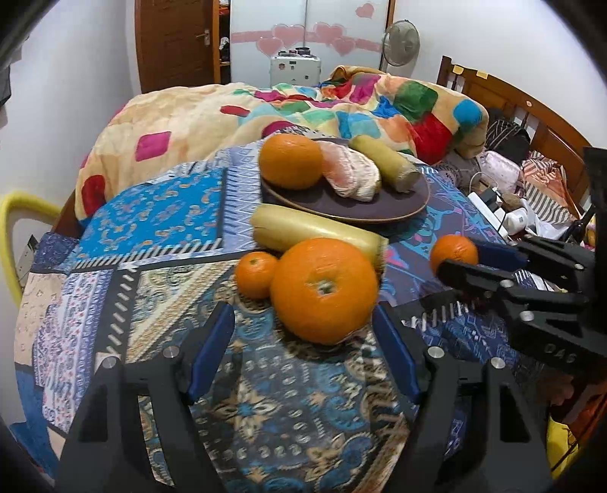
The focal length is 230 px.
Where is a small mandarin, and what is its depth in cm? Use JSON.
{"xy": [256, 275], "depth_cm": 14.8}
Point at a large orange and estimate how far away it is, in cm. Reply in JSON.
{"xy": [324, 290], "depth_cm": 11.6}
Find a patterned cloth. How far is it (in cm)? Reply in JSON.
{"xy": [152, 273], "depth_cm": 17.1}
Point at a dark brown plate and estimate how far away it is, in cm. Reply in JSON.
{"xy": [379, 207], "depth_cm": 22.9}
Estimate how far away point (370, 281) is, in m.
0.123
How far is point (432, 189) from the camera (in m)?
0.274
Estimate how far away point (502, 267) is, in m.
0.124
